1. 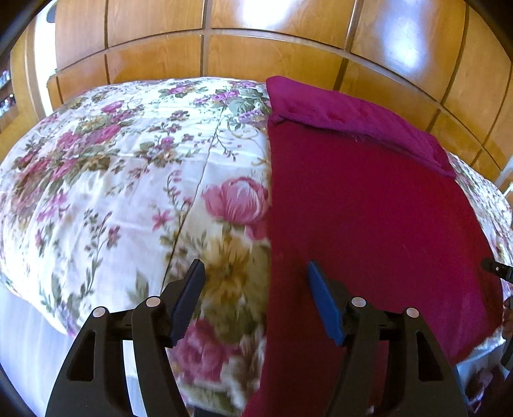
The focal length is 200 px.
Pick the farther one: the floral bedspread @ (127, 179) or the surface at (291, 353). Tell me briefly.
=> the floral bedspread @ (127, 179)
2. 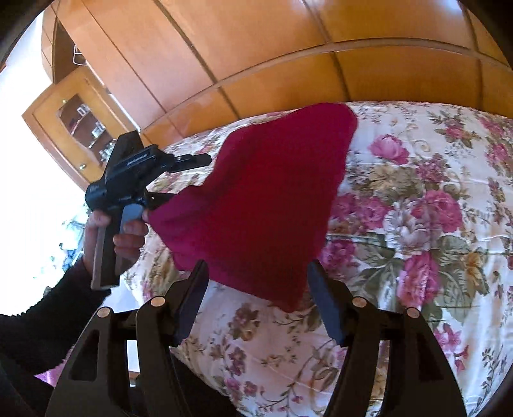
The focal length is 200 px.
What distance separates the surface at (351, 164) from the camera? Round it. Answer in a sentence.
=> The surface at (351, 164) sits about 25 cm away.
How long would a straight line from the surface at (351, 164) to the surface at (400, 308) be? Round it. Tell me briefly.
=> Close to 20 cm.
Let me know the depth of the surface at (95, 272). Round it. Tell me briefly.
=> About 17 cm.
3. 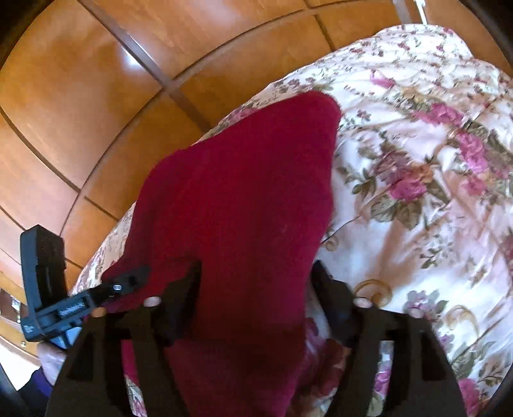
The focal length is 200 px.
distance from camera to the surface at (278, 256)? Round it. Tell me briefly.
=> 8 cm.
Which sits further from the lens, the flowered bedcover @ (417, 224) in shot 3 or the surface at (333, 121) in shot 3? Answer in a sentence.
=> The surface at (333, 121) in shot 3 is the farther one.
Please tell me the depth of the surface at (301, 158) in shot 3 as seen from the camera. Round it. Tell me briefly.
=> Close to 10 cm.
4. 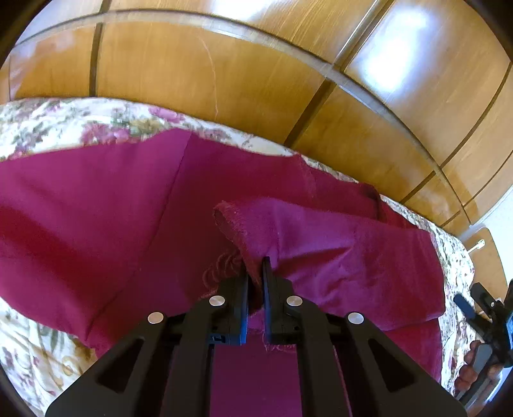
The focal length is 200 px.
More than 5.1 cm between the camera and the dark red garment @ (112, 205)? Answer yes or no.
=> yes
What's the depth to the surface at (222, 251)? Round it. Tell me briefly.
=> 14 cm or so.
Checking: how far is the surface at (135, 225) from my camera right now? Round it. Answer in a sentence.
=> Its depth is about 12 cm.
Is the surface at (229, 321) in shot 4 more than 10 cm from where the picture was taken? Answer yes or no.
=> no
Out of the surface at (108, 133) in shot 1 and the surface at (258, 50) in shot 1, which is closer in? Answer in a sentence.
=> That would be the surface at (108, 133) in shot 1.
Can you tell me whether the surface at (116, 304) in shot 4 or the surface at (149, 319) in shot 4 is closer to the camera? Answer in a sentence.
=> The surface at (149, 319) in shot 4 sits closer.
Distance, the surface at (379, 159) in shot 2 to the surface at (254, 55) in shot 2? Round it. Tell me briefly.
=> 44 cm
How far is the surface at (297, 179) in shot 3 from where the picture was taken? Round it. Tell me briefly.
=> Close to 10 cm.
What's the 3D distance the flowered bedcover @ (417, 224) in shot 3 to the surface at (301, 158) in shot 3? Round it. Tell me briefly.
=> About 9 cm, straight-line.
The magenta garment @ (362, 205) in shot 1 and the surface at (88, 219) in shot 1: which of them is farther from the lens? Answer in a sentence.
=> The magenta garment @ (362, 205) in shot 1 lies farther out.
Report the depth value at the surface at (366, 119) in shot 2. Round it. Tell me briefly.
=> Roughly 28 cm from the viewpoint.
